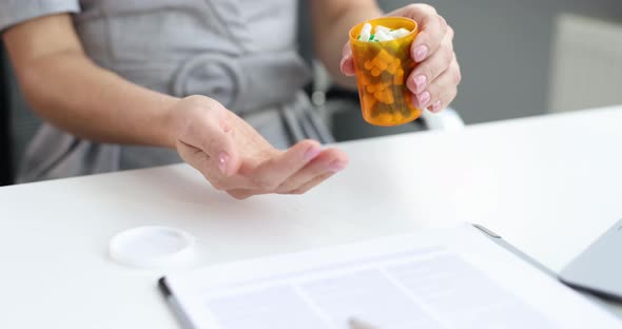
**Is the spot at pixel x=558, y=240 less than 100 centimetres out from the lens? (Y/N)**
Y

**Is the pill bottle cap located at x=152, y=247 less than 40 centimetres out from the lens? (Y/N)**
N

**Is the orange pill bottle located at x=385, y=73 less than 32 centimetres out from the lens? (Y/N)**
N

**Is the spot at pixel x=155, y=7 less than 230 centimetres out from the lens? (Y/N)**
Y

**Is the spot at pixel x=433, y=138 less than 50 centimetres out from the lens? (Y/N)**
N

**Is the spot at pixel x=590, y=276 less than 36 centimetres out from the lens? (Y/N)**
N

